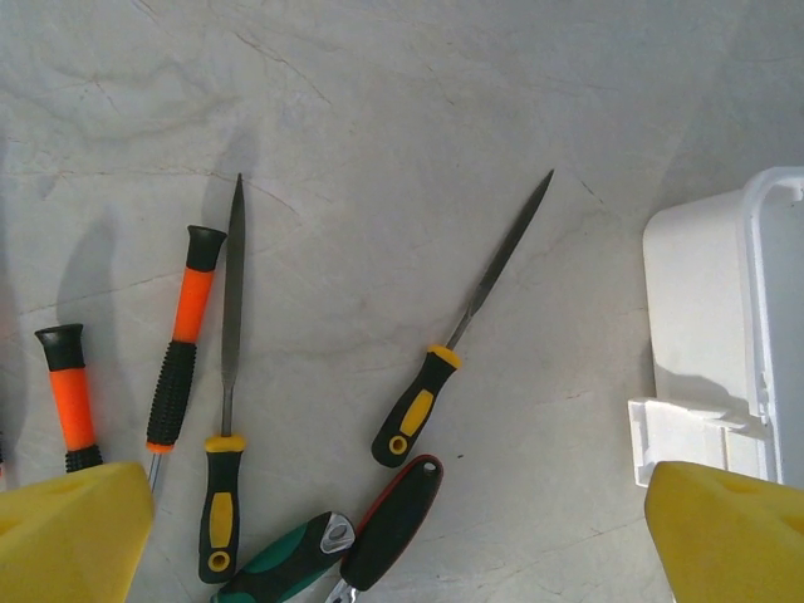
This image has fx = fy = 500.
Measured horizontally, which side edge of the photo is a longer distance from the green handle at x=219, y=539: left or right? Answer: right
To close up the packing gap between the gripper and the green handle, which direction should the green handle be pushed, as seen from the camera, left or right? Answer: right
